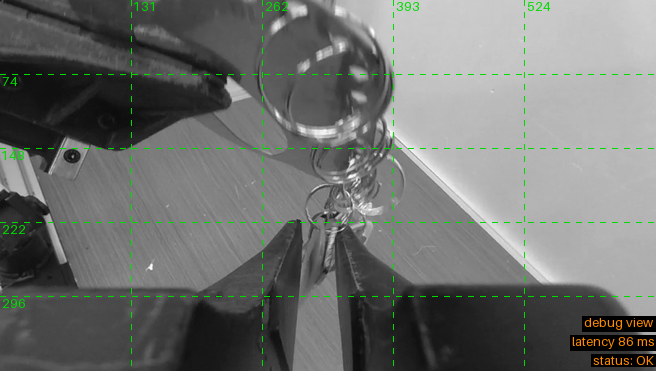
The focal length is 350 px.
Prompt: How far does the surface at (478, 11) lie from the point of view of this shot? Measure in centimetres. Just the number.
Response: 64.0

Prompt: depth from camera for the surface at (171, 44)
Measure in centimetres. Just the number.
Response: 9.2

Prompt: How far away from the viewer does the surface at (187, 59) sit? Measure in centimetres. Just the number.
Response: 9.3

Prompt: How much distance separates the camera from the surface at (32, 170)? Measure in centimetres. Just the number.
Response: 62.6

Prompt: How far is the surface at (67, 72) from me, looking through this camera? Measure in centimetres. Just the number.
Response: 10.4

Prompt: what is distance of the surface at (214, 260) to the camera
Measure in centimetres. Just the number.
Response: 59.1

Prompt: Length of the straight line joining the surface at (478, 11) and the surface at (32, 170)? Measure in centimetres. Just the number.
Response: 86.2

